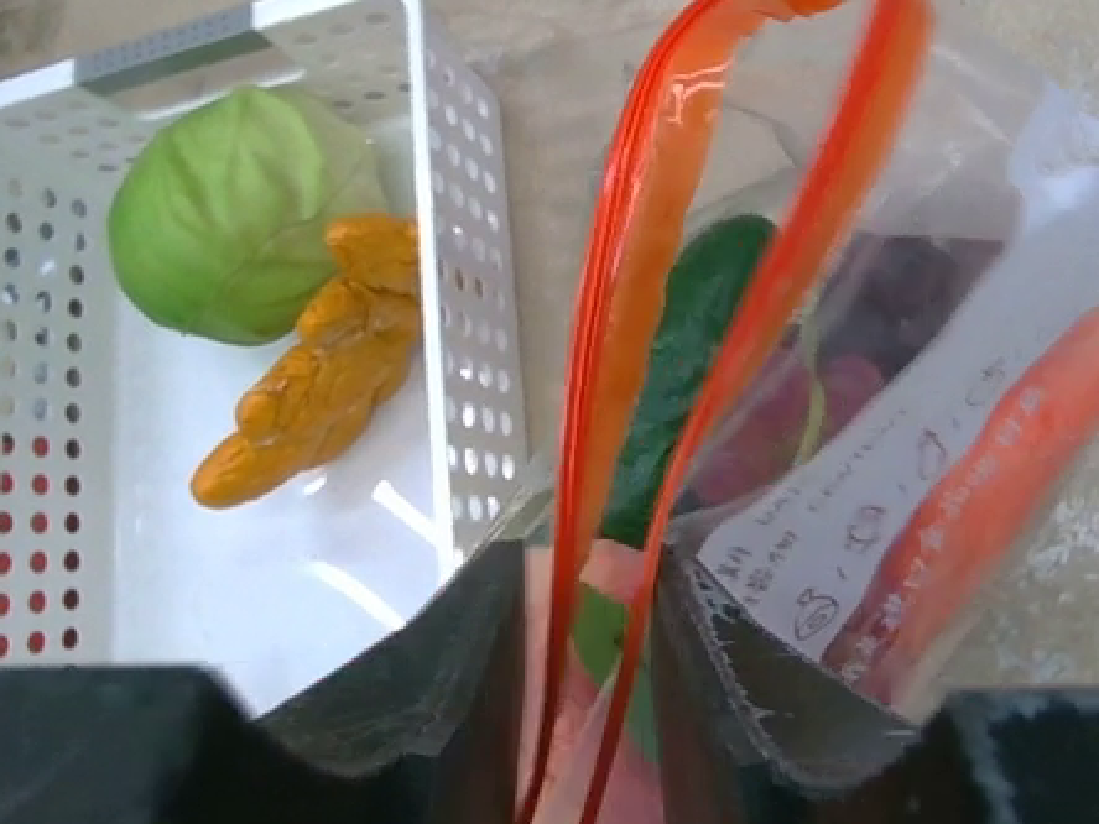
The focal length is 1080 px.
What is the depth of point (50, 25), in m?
0.525
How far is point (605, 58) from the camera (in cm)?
41.6
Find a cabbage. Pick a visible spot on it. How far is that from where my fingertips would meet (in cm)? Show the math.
Where the fingertips would meet: at (586, 566), depth ≈ 14.6 cm
Cabbage: at (253, 169), depth ≈ 35.6 cm
Forward = object depth − fingertip depth = 35.6 − 14.6 = 21.0 cm
Right of the fingertips ≈ -11.4 cm
Down from the fingertips ≈ -8.0 cm
Straight-line distance = √(forward² + right² + down²) = √(21.0² + (-11.4)² + (-8.0)²) = 25.2 cm
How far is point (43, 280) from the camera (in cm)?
44.3
